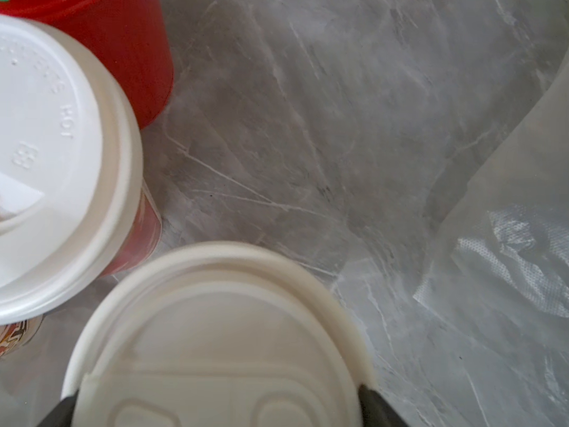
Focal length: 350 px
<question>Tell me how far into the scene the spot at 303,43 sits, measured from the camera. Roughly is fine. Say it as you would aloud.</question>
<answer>thirty-one centimetres</answer>
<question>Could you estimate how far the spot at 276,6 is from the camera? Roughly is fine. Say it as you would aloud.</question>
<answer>thirty-one centimetres</answer>
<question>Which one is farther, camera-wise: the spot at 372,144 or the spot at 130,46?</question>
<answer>the spot at 372,144</answer>
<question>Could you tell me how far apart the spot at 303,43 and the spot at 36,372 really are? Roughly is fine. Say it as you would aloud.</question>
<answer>thirty-two centimetres</answer>
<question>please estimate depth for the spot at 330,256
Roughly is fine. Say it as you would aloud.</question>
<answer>twenty-nine centimetres</answer>
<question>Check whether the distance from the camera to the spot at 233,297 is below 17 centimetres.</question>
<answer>yes</answer>
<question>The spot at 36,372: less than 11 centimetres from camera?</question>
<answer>no</answer>
